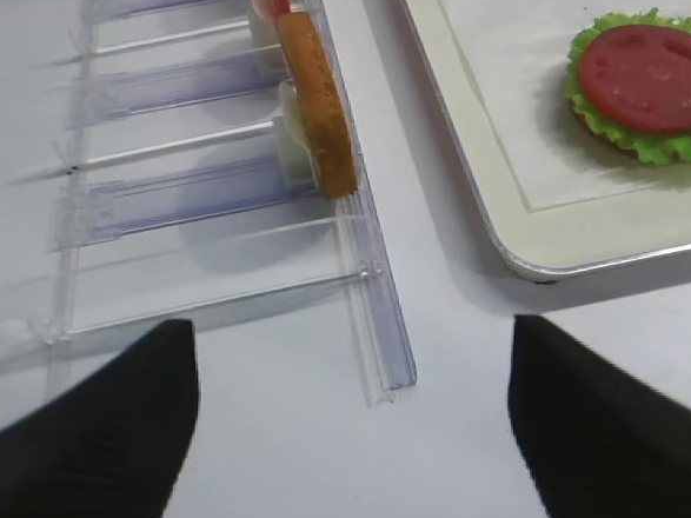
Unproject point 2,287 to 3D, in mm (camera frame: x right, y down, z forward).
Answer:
(-191, 16, 328)

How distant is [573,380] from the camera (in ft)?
0.300

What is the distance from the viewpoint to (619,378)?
91mm

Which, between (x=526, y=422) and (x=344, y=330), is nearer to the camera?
(x=526, y=422)

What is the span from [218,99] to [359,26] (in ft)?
0.391

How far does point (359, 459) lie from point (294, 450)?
0.098ft

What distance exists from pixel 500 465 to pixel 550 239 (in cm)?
12.0

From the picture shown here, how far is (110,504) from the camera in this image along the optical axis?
8.4 cm

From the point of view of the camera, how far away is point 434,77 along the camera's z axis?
0.356 m

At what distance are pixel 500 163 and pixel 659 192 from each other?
0.286ft

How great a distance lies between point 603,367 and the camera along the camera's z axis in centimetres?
9.5

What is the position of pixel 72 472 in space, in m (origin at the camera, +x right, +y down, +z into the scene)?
(-0.033, 0.026, 0.072)

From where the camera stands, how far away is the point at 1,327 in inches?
12.42

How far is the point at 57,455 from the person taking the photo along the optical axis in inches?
2.80

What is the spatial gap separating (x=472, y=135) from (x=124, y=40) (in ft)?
0.893

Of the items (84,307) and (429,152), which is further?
(429,152)

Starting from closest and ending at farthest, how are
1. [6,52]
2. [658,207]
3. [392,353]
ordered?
[392,353]
[658,207]
[6,52]

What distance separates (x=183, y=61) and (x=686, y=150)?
0.330m

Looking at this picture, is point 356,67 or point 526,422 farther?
point 356,67

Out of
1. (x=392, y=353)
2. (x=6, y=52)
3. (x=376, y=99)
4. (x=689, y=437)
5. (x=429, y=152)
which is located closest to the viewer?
(x=689, y=437)

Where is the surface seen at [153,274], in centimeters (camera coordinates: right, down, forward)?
(-10.7, 0.9, 32.5)

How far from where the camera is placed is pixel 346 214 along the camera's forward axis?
0.334 meters

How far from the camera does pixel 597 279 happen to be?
0.301 m
